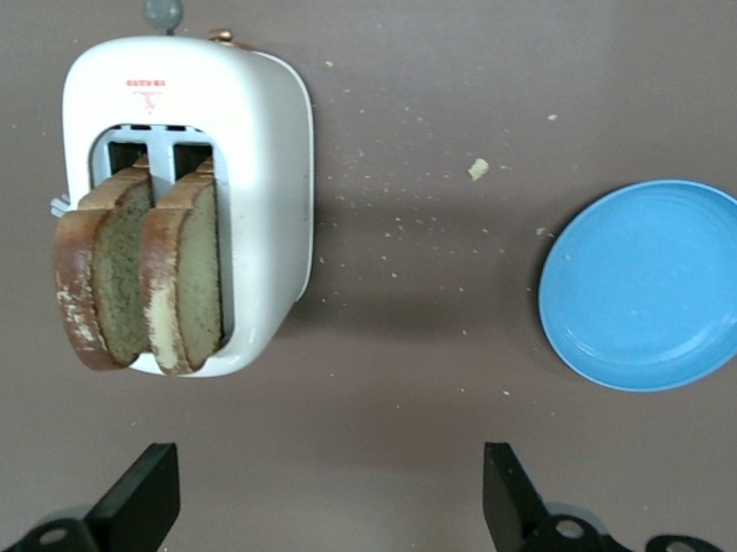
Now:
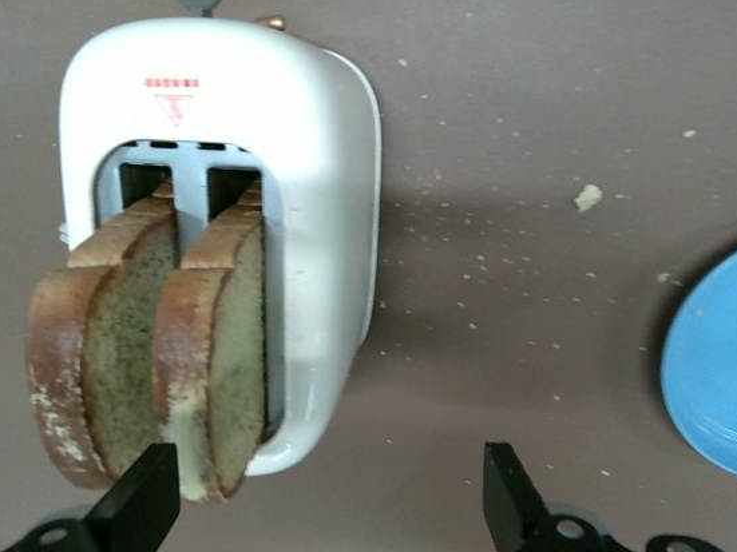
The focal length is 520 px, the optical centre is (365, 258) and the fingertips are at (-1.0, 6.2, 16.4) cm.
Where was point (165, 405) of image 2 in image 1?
[148, 294]
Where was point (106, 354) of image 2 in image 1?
[106, 269]
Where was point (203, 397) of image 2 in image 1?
[173, 288]
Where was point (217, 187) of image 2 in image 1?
[181, 159]
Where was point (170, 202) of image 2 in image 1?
[146, 170]
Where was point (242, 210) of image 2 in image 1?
[199, 174]
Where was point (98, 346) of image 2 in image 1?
[101, 262]
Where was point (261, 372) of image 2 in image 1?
[217, 294]
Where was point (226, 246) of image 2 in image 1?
[187, 195]
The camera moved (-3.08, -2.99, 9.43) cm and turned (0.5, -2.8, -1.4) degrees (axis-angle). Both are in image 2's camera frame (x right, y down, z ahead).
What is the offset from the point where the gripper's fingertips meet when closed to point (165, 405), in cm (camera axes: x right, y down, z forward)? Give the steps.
In image 1: (148, 294)
Lens distortion: small
With the camera's turn undone = (148, 294) rotated by (-0.5, 2.8, 1.4) degrees = (176, 293)
Disparity in y = 293 - 405 = -112 px
Pixels from centre = 293 - 258 = 35 px
Depth = (focal length * move down - pixels from centre * move ahead) / disparity = (520 * (-2.99) - 35 * 9.43) / (-112) = (-1554.8 - 330.05) / (-112) = -1884.85 / (-112) = 16.8 cm
Right of the camera = (x - centre x) * depth / focal length = (165 - 365) * 16.8 / 520 = -6.5 cm
Down from the camera = (y - centre y) * depth / focal length = (405 - 258) * 16.8 / 520 = 4.7 cm
Offset = (right, down, depth) - fingertips = (-6.5, 4.7, 16.8) - (-1.0, 6.2, 16.4) = (-5.5, -1.5, 0.4) cm
Between the fingers? no
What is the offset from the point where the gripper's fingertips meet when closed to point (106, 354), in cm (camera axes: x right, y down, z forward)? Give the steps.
In image 1: (106, 269)
Lens distortion: small
With the camera's turn undone = (106, 269) rotated by (-0.5, 2.8, 1.4) degrees = (137, 267)
Disparity in y = 267 - 354 = -87 px
Pixels from centre = 267 - 258 = 9 px
Depth = (focal length * move down - pixels from centre * move ahead) / disparity = (520 * (-2.99) - 9 * 9.43) / (-87) = (-1554.8 - 84.87) / (-87) = -1639.67 / (-87) = 18.8 cm
Right of the camera = (x - centre x) * depth / focal length = (106 - 365) * 18.8 / 520 = -9.4 cm
Down from the camera = (y - centre y) * depth / focal length = (354 - 258) * 18.8 / 520 = 3.5 cm
Offset = (right, down, depth) - fingertips = (-9.4, 3.5, 18.8) - (-1.0, 6.2, 16.4) = (-8.4, -2.7, 2.4) cm
Between the fingers? no
